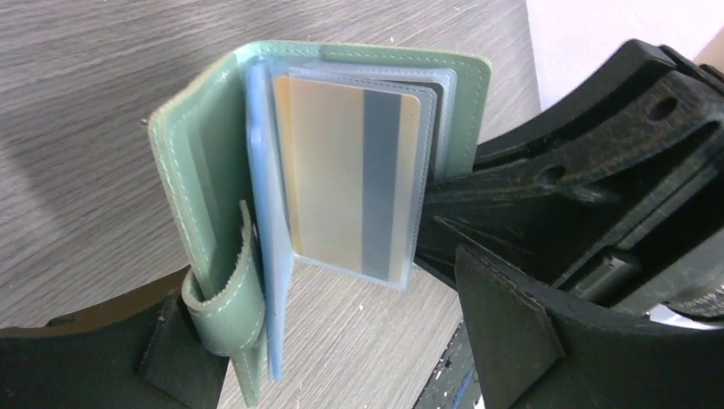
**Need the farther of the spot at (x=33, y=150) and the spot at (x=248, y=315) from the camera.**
spot at (x=33, y=150)

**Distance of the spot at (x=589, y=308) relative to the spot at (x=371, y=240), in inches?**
3.4

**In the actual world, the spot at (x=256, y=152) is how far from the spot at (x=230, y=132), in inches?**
0.5

